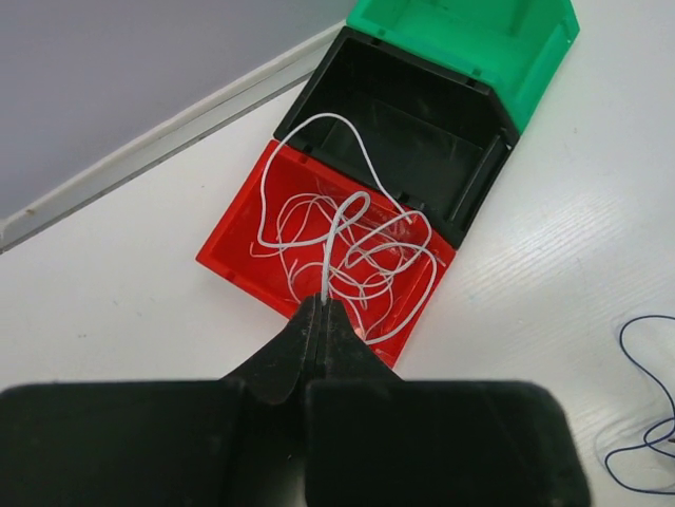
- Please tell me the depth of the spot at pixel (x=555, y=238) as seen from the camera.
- That's 37.6 cm.
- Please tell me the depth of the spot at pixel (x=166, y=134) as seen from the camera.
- That's 46.5 cm.
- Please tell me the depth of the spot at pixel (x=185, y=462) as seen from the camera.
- That's 3.0 cm.
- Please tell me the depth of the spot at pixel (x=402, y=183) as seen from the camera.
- That's 40.2 cm.
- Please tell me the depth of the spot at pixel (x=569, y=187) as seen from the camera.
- That's 38.3 cm.
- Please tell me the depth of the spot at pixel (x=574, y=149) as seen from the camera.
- That's 38.9 cm.
